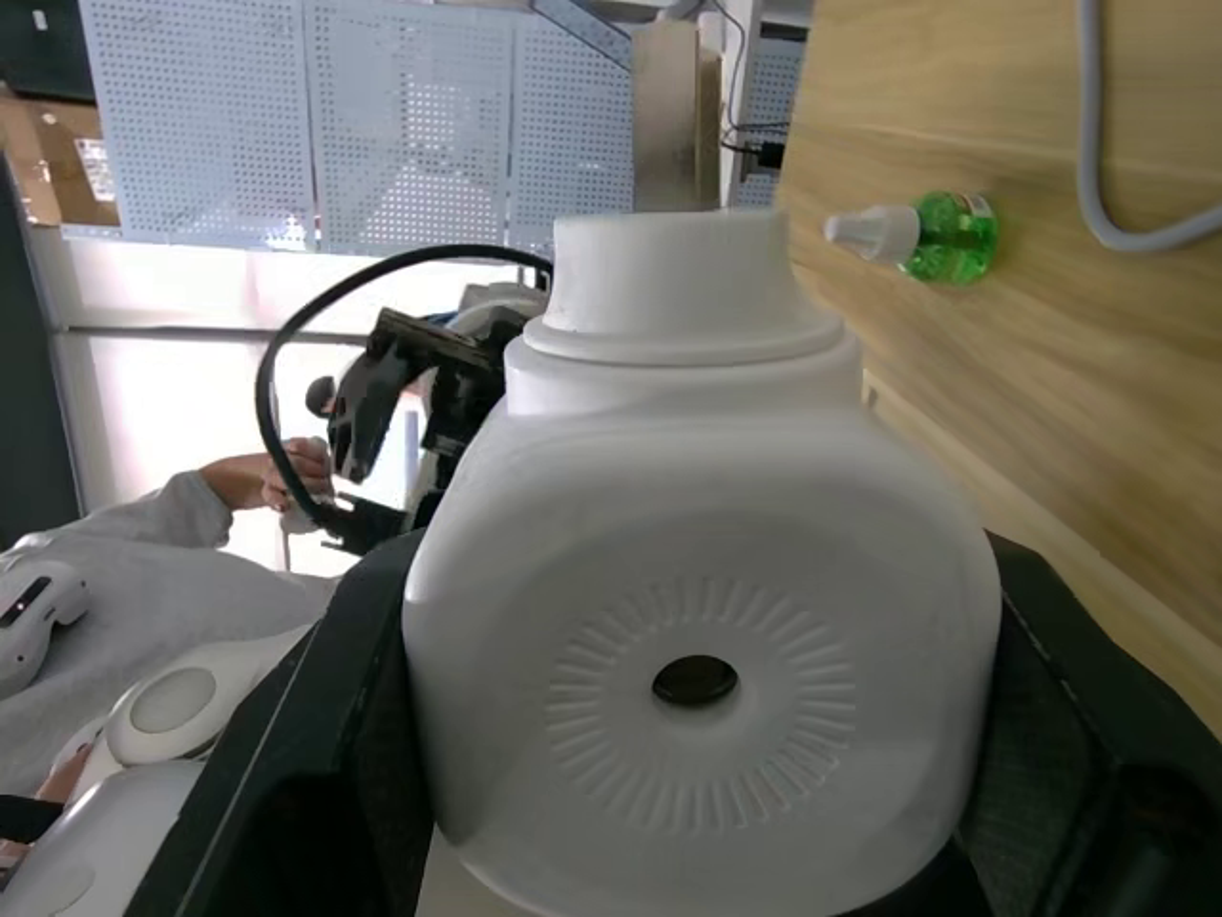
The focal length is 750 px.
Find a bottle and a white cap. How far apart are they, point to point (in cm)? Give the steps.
Bottle: at (940, 239), depth ≈ 36.0 cm
White cap: at (884, 234), depth ≈ 36.5 cm
Difference in the image plane ≈ 2.6 cm
Depth difference = 36.5 - 36.0 = 0.5 cm
Total distance = sqrt(difference in the image plane^2 + depth difference^2) = sqrt(2.6^2 + 0.5^2) = 2.6 cm
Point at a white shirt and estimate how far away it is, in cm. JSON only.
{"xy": [159, 535], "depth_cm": 93.2}
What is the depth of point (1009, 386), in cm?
33.3
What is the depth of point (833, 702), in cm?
7.1
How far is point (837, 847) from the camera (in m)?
0.076
